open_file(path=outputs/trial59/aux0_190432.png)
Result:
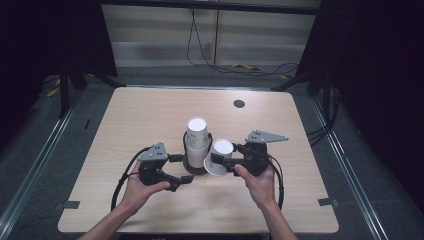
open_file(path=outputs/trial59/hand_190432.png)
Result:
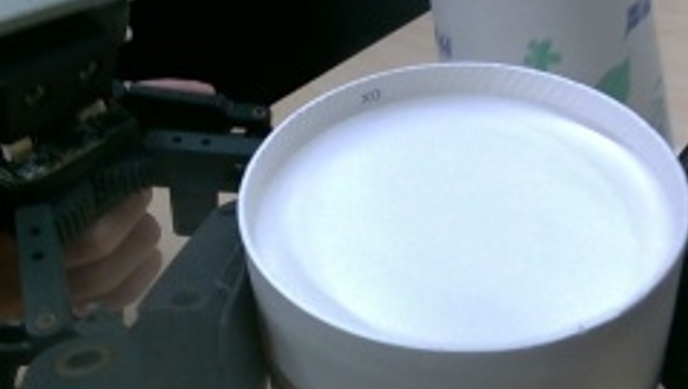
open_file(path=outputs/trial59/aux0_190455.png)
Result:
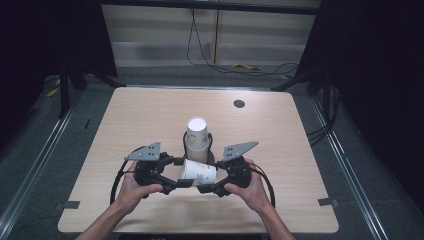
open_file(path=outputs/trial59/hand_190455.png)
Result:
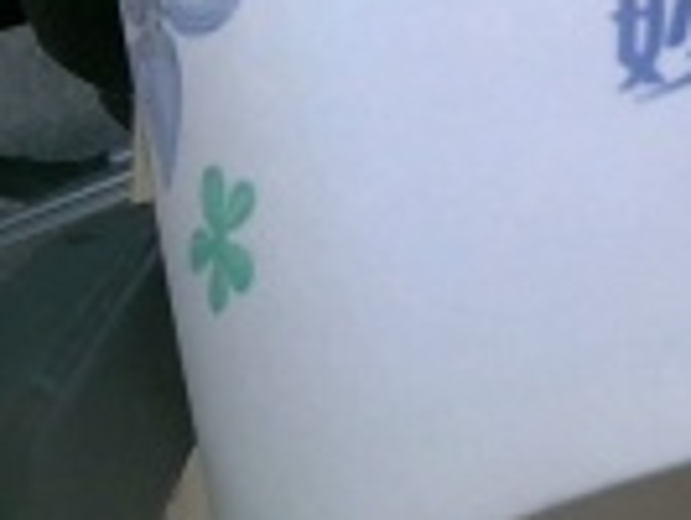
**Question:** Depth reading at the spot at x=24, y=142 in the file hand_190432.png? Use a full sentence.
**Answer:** Relative to the camera, the spot at x=24, y=142 in the file hand_190432.png sits at a depth of 204 mm.

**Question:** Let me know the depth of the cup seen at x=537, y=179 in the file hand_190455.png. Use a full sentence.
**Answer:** The cup seen at x=537, y=179 in the file hand_190455.png sits 48 mm from the camera.

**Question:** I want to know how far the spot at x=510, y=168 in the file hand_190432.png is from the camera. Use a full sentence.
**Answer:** The camera sees the spot at x=510, y=168 in the file hand_190432.png at a depth of 82 mm.

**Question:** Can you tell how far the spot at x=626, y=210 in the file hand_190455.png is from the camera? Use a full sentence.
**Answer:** The camera's distance to the spot at x=626, y=210 in the file hand_190455.png comes out to 47 mm.

